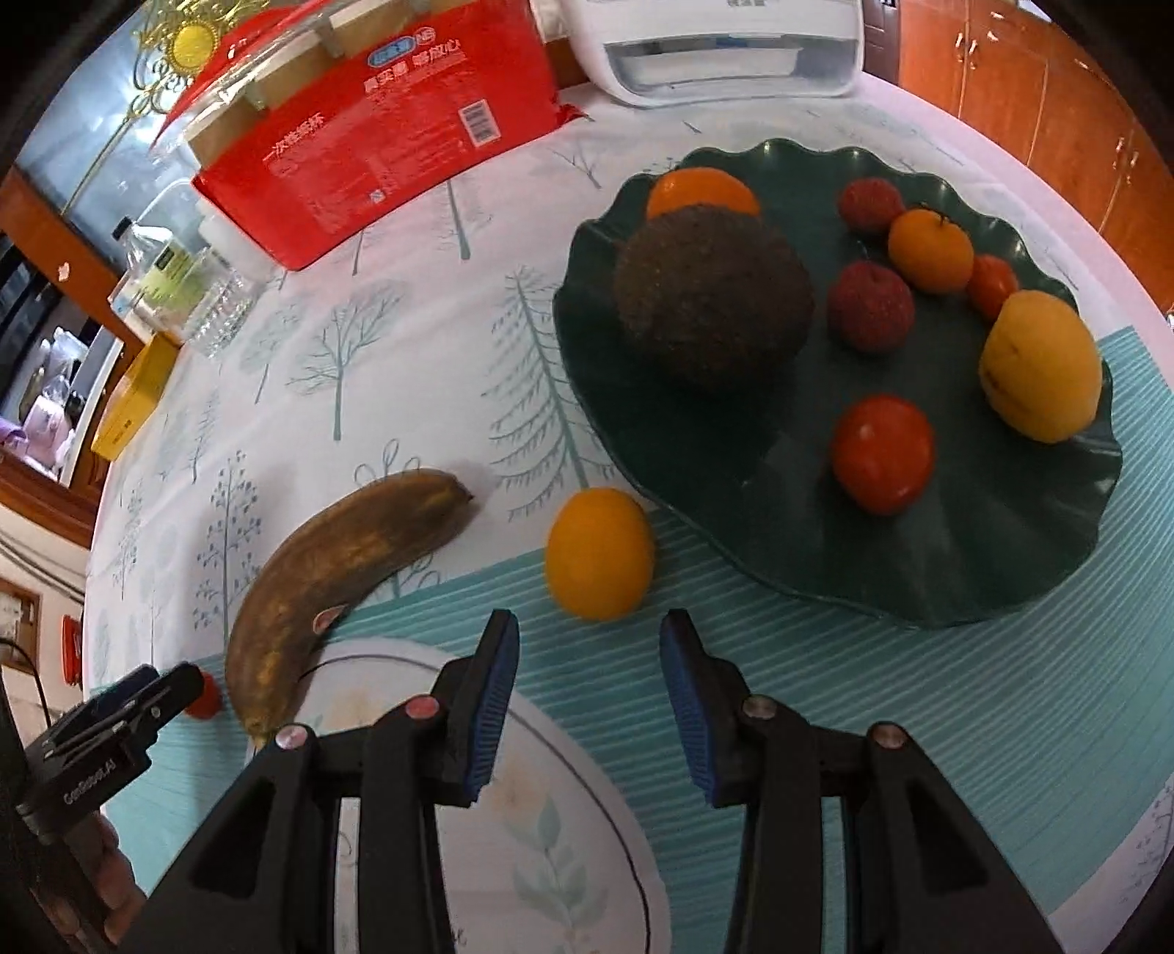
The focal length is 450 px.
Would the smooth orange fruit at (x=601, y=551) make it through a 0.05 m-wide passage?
yes
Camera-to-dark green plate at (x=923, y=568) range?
0.096 m
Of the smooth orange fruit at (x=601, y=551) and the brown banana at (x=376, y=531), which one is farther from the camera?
the brown banana
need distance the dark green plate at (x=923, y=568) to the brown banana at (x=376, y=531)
0.164 m
